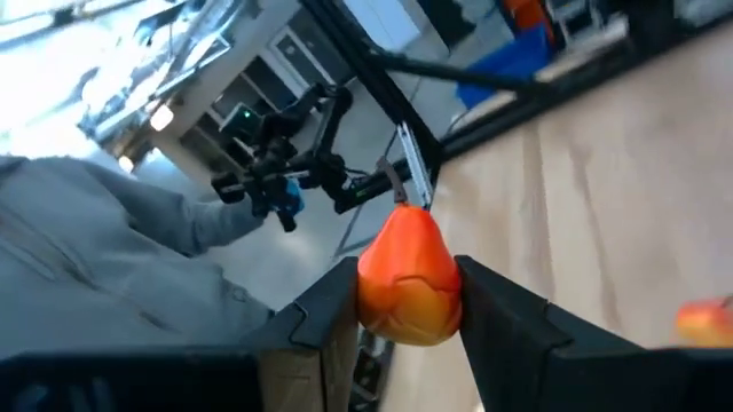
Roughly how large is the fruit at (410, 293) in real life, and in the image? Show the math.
Physical size: about 3.5 cm
Endpoints: (410, 206), (410, 343)
Apparent size = 343 - 206 = 137 px
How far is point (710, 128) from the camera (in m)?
0.355
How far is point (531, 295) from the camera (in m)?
0.077
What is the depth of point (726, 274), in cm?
26.0
